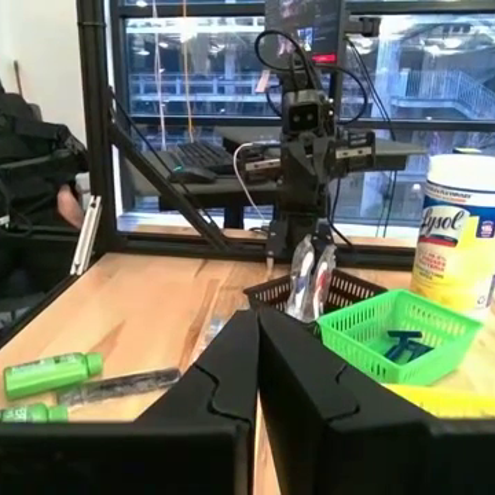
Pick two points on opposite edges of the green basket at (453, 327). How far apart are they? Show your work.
True size ≈ 14.2 cm
Opposite edges: (336, 311), (458, 364)
Size in pixels = √((458 - 336)² + (364 - 311)²) = 133 px
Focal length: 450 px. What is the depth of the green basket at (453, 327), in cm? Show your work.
Depth = focal length × true size / size in pixels = 450 × 14.2 / 133 = 48.0 cm
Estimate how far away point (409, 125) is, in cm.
346.2
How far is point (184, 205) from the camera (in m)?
0.834
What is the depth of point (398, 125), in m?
3.475
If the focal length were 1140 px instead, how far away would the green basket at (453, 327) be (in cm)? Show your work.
Depth = focal length × true size / size in pixels = 1140 × 14.2 / 133 = 121.7 cm
